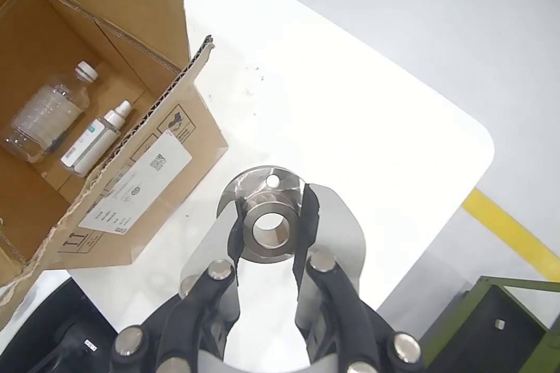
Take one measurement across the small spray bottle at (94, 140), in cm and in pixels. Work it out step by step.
Actual size ≈ 13.9 cm
Endpoints: (69, 171), (128, 101)
Size in pixels = √((128 − 69)² + (171 − 101)²) = 92 px
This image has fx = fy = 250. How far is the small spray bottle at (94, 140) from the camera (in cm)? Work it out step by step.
Distance = focal length × actual size ÷ size in pixels = 250 × 13.9 ÷ 92 = 37.8 cm
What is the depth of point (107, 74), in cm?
43.4
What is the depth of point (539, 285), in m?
0.59
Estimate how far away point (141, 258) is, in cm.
37.8
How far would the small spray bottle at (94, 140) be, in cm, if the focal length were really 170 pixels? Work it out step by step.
Distance = focal length × actual size ÷ size in pixels = 170 × 13.9 ÷ 92 = 25.7 cm
